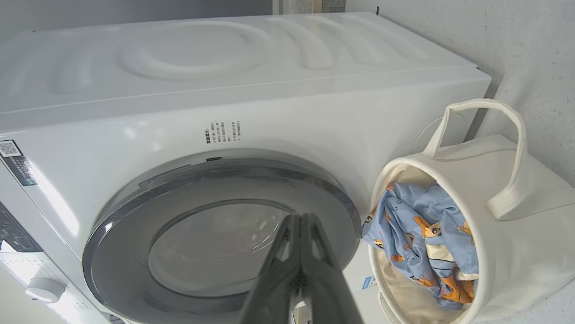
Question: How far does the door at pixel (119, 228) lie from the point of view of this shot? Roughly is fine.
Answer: The door at pixel (119, 228) sits about 0.43 m away.

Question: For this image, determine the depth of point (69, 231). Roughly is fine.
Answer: Roughly 0.46 m from the viewpoint.

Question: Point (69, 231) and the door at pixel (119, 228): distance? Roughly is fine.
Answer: 0.10 m

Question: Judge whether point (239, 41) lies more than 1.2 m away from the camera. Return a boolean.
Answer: False

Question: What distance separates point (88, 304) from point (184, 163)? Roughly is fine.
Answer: About 0.44 m apart.

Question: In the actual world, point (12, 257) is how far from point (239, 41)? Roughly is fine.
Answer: Around 0.55 m.

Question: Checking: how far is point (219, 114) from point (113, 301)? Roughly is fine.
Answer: Roughly 0.43 m in a straight line.

